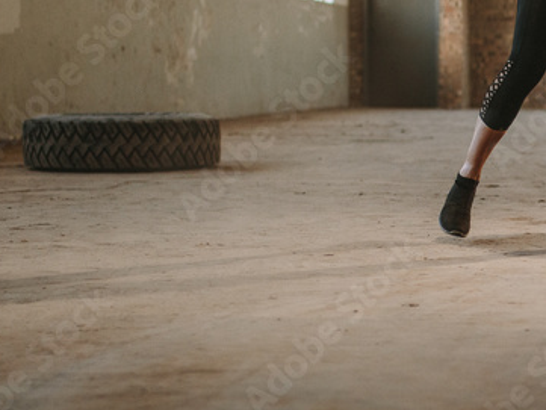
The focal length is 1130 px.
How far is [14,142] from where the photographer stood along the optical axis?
9.82m

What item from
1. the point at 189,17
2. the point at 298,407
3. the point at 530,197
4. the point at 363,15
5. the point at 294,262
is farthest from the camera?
the point at 363,15

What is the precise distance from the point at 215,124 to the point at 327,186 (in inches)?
58.2

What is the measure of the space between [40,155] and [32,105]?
11.0 ft

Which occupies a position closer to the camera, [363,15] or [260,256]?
[260,256]

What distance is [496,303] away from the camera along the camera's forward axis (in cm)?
279

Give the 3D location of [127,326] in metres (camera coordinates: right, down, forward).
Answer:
(-0.32, 0.27, 2.66)

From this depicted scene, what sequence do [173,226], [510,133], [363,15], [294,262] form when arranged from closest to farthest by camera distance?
[294,262]
[173,226]
[510,133]
[363,15]

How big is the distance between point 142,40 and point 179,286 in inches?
368

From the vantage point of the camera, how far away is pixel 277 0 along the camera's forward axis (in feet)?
52.9

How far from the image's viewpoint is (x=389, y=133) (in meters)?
11.2

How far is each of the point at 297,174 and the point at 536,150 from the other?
270 centimetres

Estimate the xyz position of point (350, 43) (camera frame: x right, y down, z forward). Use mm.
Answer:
(1312, -2759, 19214)

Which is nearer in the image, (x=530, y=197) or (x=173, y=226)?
(x=173, y=226)

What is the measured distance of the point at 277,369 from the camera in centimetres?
221

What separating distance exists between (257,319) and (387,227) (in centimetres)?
168

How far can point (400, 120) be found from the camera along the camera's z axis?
14.3 m

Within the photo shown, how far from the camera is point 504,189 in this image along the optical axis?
18.5 feet

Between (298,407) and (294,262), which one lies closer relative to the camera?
(298,407)

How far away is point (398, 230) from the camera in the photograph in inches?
165

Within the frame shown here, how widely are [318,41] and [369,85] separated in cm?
176

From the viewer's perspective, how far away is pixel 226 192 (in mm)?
5652

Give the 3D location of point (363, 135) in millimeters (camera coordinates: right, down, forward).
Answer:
(880, -674, 10960)
